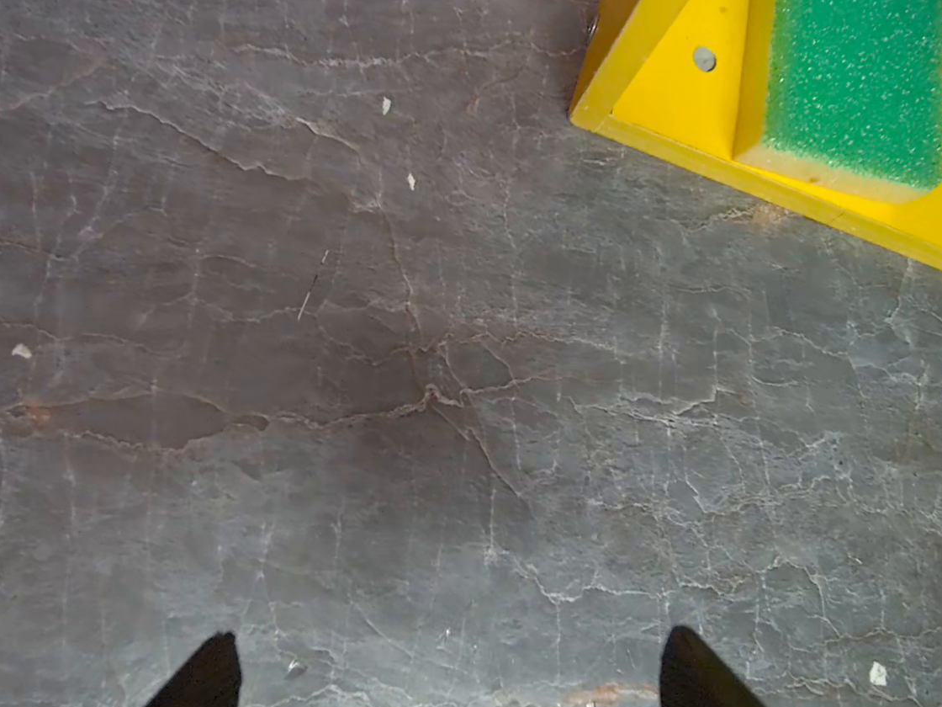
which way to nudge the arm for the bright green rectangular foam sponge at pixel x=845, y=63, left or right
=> It's right for the bright green rectangular foam sponge at pixel x=845, y=63.
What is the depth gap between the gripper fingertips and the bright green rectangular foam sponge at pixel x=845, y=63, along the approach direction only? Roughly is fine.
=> Close to 16 cm.
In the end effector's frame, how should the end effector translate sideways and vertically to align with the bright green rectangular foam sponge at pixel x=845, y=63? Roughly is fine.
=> In the gripper's own frame, pointing the fingers straight at the bright green rectangular foam sponge at pixel x=845, y=63 calls for a shift of 14 cm right and 8 cm up.
